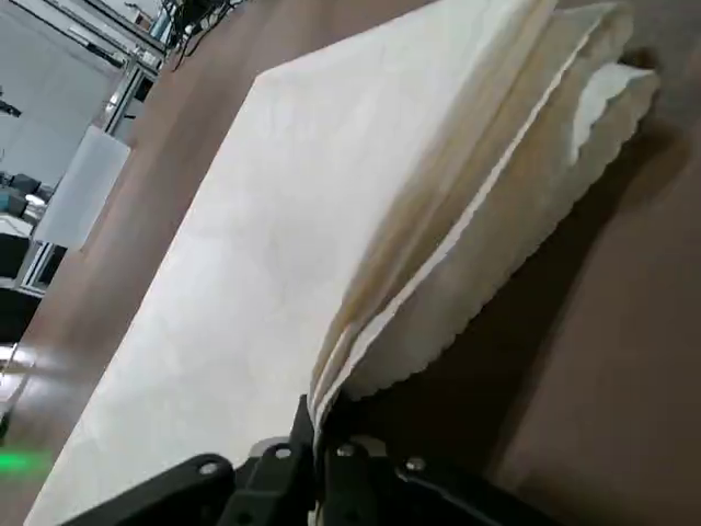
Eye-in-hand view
Operator: From this vantage point, how far off is pixel (452,307) (centimeters)?
Robot: 14.6 cm
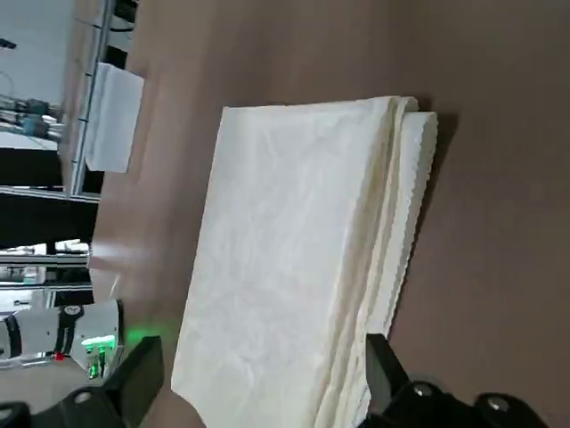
Operator: From this vantage point, how far off is pixel (380,17) (centimeters)?
Robot: 32.6 cm
